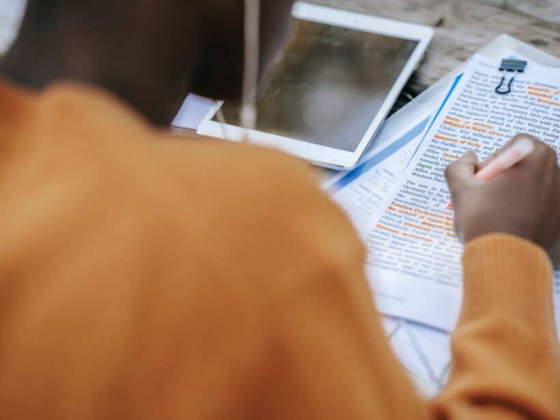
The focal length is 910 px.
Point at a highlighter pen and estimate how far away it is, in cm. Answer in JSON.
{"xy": [505, 160], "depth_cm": 75.9}
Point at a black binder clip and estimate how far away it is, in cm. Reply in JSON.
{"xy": [509, 68], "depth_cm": 88.5}
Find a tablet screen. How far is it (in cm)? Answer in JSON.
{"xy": [328, 85], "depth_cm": 90.7}
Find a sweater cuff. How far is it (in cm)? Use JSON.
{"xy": [507, 278], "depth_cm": 66.3}
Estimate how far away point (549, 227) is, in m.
0.727
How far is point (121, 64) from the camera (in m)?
0.604
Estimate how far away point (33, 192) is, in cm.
54.2
